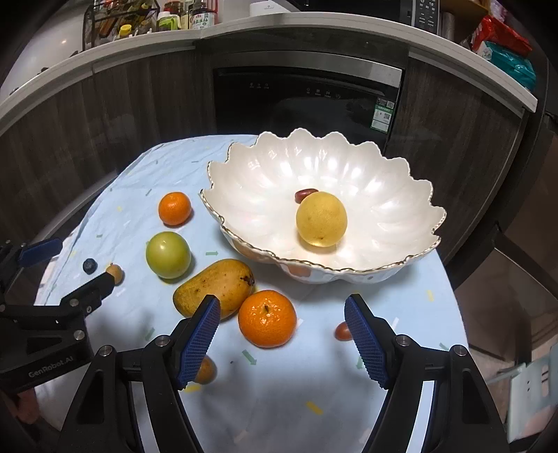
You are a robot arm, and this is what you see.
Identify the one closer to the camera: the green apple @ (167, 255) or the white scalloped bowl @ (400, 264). the white scalloped bowl
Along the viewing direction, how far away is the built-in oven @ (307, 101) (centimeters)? approx. 48.8 cm
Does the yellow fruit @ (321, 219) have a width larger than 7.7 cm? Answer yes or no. no
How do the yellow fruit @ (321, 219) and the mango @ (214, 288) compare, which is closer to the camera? the mango
